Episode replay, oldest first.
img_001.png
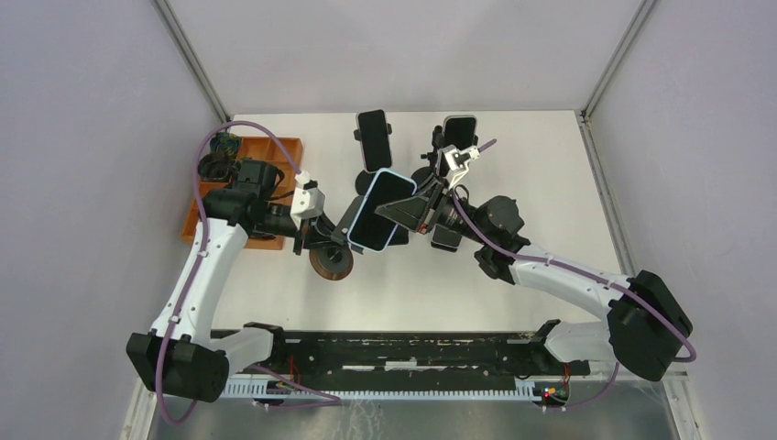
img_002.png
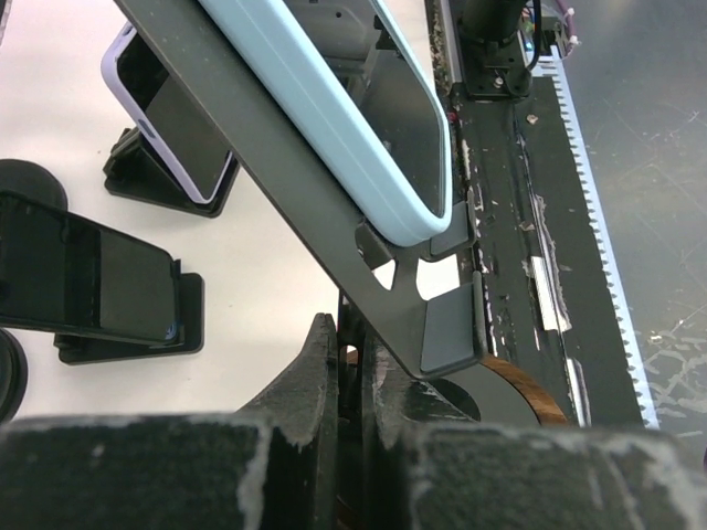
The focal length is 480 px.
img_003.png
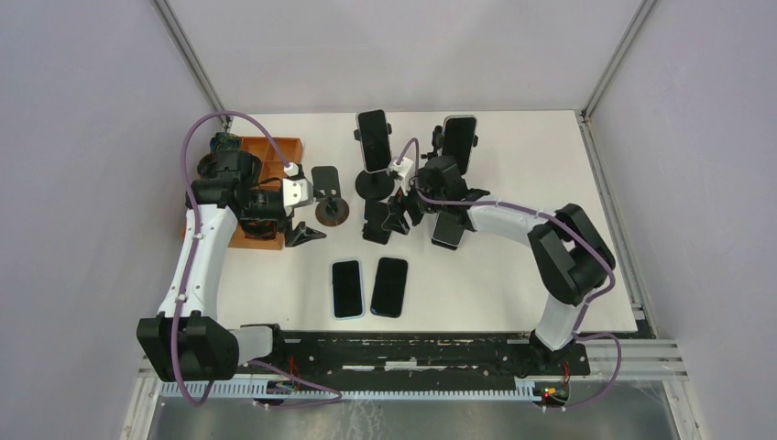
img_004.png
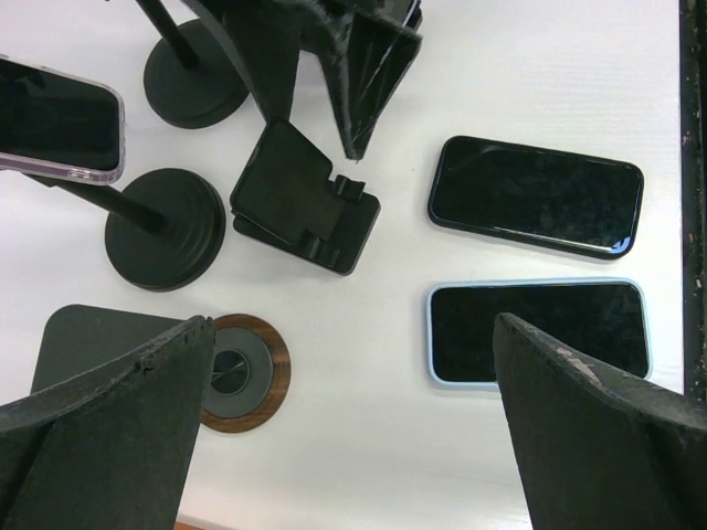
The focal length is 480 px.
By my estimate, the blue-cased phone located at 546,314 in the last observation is 0.338 metres from the camera.
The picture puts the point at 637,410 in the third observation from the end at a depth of 0.383 metres.
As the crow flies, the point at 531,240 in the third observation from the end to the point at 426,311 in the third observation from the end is 0.377 metres.
